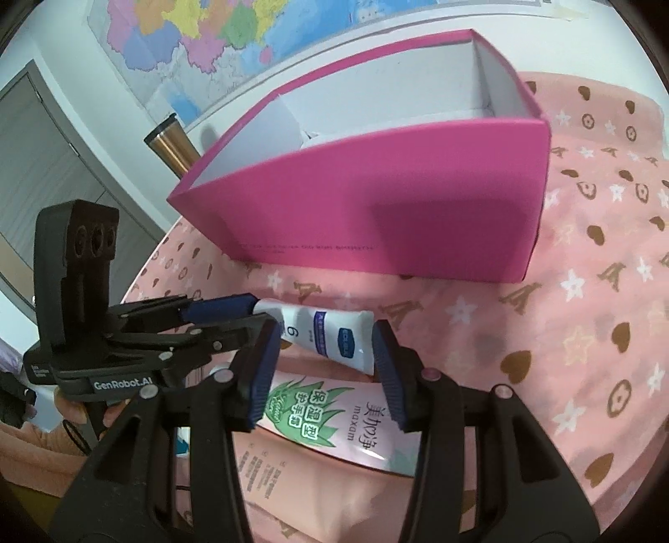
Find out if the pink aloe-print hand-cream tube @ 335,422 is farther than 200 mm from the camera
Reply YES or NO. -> NO
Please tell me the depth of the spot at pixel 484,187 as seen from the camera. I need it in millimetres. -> Around 85 mm
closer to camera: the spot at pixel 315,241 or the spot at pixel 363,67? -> The spot at pixel 315,241
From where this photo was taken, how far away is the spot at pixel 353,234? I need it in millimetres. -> Around 149 mm
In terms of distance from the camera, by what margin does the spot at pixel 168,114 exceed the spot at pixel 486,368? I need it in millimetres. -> Around 392 mm
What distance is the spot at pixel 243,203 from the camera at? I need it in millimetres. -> Around 163 mm
